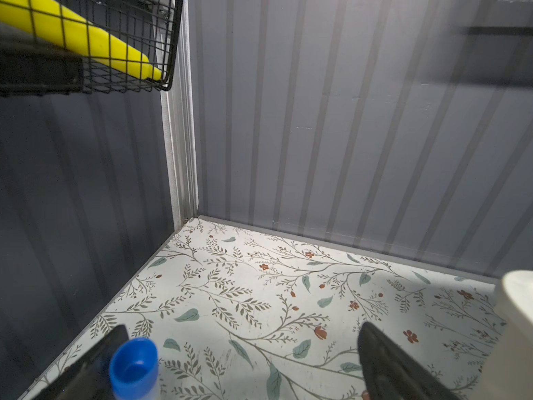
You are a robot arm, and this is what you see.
Could you estimate how far the blue lid is from the camera, in inches? Tell me briefly. About 3.4 inches from the camera.
In the left-right direction, how far is the blue lid from the fingers, in inches? Tell me briefly. From here, 1.6 inches to the left.
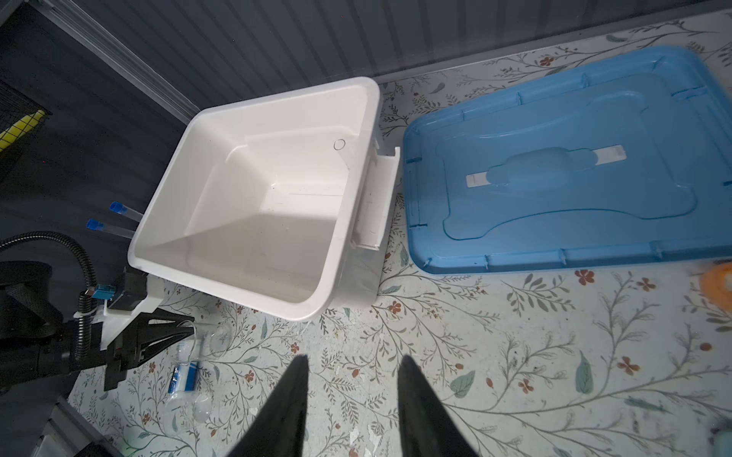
Could you estimate how far the white bin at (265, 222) is from the camera, in inches? Tell me briefly. About 19.5 inches from the camera.
In the left-right direction, how far is the white bin from the fingers, in inches? Tell me briefly. From here, 6.5 inches to the left.
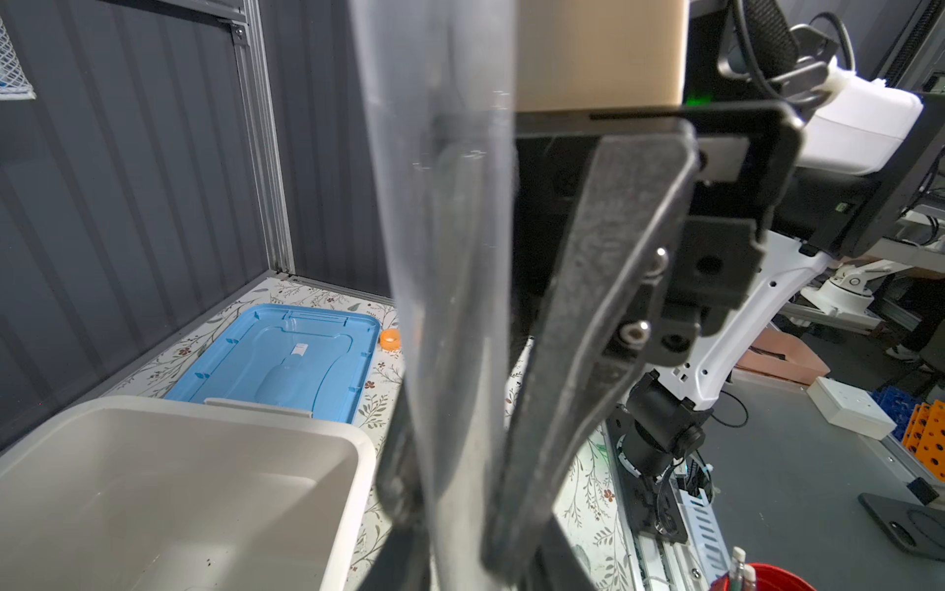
Could you estimate how far the white bin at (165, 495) is from the camera, in inches? Tell me briefly. About 11.5 inches from the camera.
In the left-right direction, how far is the white bin from the fingers, in inches? Tell me briefly. From here, 10.7 inches to the left.
